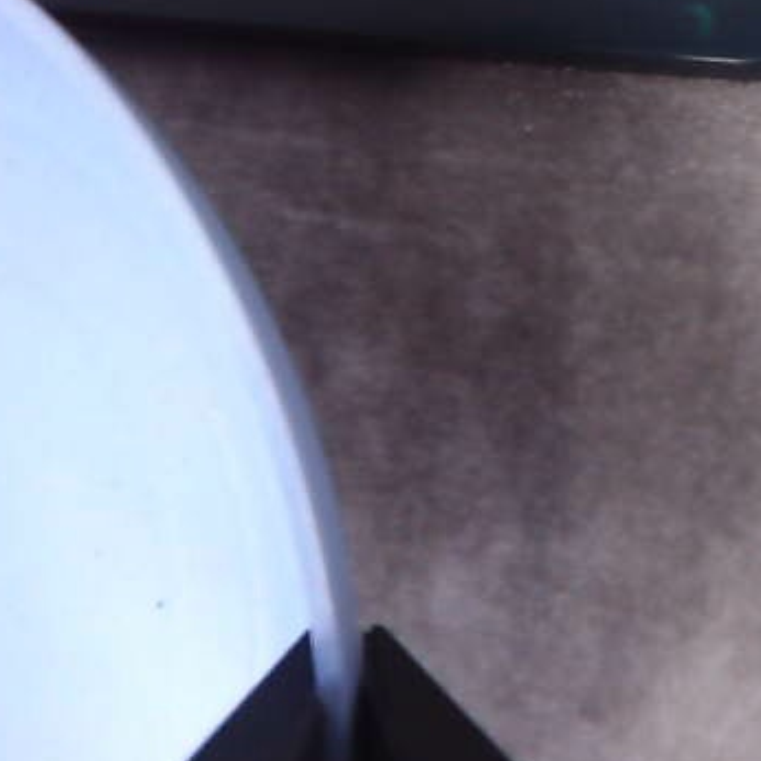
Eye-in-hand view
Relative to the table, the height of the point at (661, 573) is 0.0 cm.
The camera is 16.5 cm above the table.
